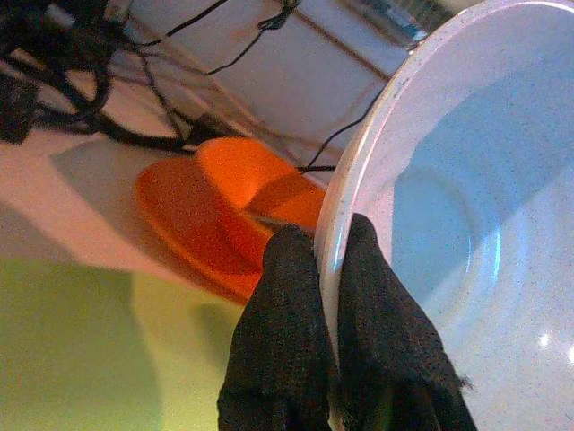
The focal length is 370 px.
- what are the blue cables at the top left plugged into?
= The cables there are black, not blue.
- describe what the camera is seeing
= A dark gripper holds the rim of a round, pale dish above a work surface with a green area, with orange items and black cables behind it.
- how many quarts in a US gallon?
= 4 quarts
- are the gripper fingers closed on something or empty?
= They're closed on the rim of a dish.
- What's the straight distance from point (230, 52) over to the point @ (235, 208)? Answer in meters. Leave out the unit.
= 0.307
